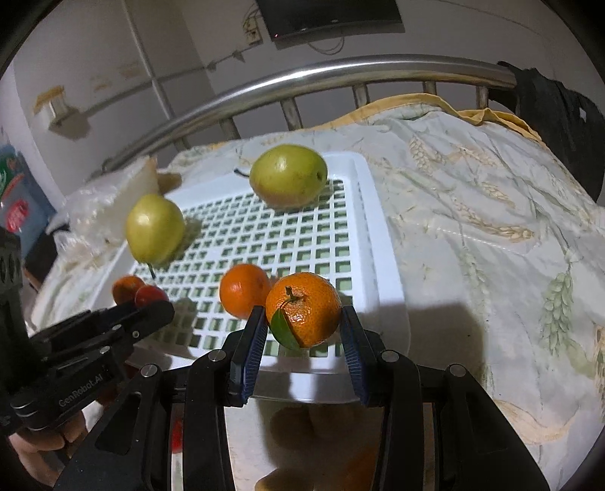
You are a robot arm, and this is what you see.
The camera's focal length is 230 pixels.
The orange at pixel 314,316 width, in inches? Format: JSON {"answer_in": 1.5}
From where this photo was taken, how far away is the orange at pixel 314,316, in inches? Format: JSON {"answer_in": 4.1}
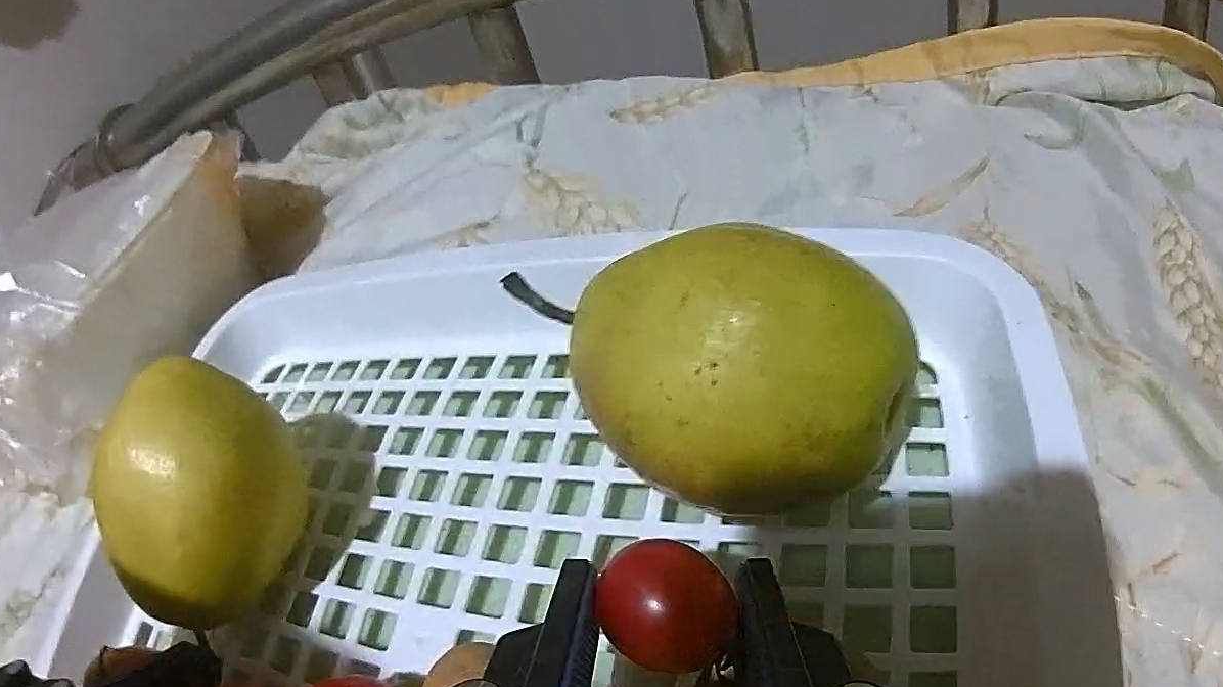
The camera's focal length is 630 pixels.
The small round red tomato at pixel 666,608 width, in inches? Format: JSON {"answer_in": 1.0}
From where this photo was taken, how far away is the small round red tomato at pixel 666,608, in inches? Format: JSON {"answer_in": 4.1}
